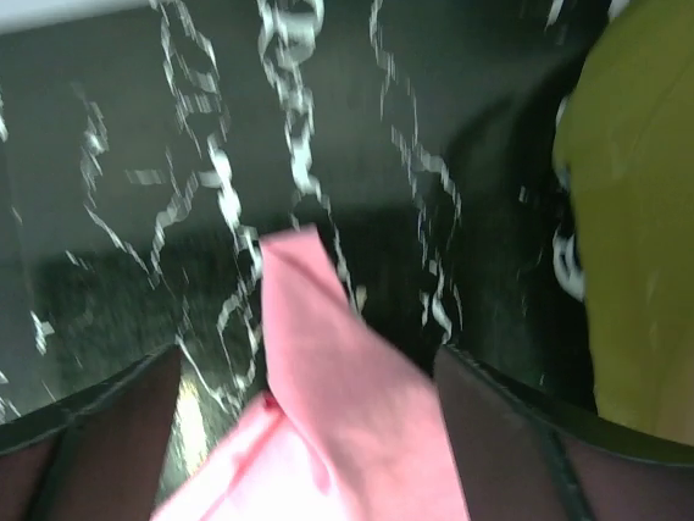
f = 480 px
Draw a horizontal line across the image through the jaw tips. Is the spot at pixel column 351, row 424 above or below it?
below
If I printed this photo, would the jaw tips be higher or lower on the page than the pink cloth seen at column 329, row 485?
higher
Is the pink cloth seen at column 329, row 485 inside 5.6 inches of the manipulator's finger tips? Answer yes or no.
yes
